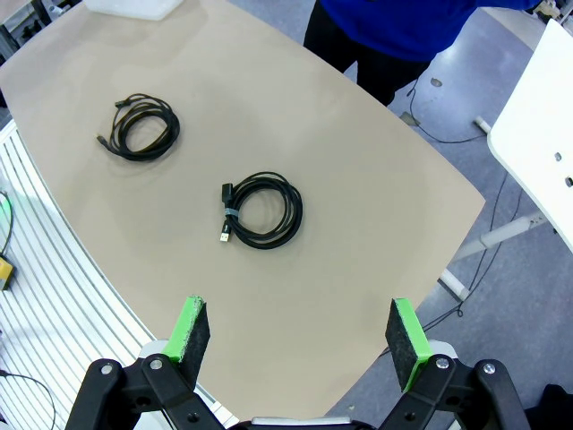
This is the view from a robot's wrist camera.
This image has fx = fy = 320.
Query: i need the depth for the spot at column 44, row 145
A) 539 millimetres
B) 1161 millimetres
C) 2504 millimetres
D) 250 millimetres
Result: A
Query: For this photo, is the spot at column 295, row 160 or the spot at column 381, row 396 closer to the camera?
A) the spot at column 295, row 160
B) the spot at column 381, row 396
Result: A
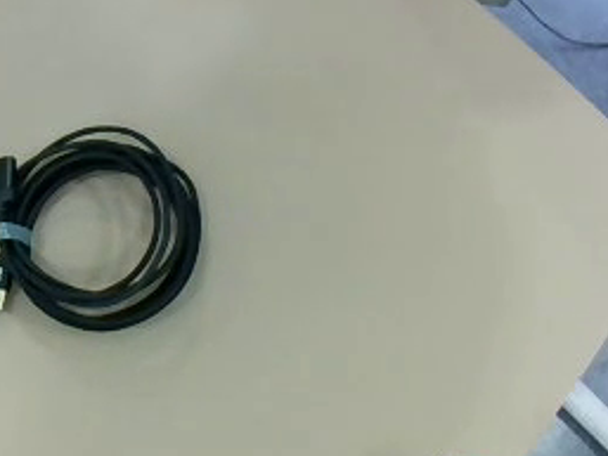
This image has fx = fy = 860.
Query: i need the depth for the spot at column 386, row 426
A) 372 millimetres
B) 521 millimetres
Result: B
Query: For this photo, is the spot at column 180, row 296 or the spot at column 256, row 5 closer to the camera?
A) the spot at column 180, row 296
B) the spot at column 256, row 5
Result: A
